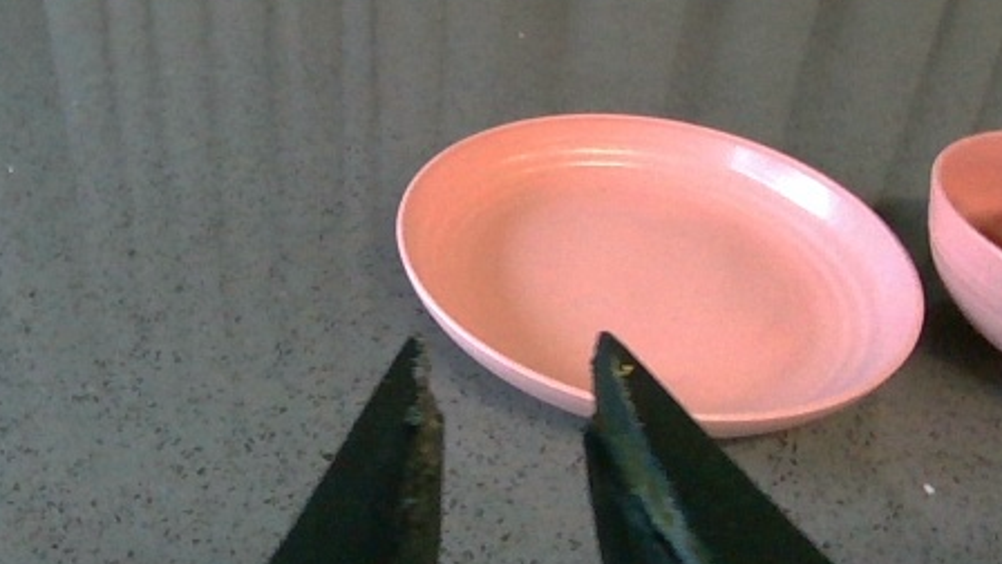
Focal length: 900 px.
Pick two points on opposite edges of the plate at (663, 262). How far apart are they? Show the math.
Physical size ≈ 18.7 cm
Edges: (396, 231), (922, 315)
Size in pixels = √((922 − 396)² + (315 − 231)²) = 533 px
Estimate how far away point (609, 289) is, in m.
0.350
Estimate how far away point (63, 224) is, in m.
0.391
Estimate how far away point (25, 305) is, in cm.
34.2
